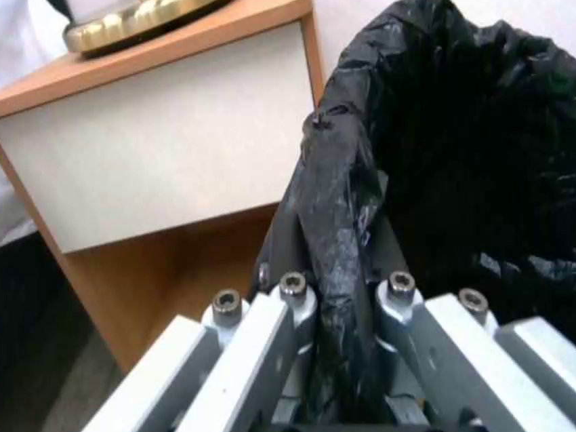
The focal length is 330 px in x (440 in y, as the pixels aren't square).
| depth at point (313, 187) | 11.2 centimeters |
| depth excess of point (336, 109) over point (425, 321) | 5.0 centimeters |
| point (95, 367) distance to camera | 69.4 centimeters |
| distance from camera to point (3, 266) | 46.9 centimeters |
